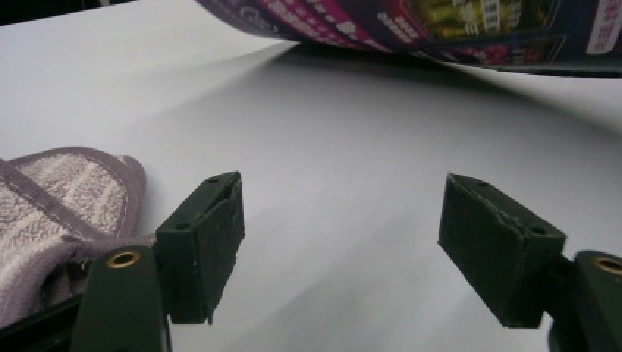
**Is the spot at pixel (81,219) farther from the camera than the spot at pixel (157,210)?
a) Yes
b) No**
b

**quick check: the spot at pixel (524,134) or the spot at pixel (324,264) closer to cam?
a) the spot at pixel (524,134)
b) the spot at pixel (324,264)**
b

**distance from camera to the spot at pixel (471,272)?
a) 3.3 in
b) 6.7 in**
a

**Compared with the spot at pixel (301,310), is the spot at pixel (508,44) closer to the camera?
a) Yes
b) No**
b

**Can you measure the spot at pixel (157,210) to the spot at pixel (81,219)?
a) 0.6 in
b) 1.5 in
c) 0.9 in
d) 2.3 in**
b

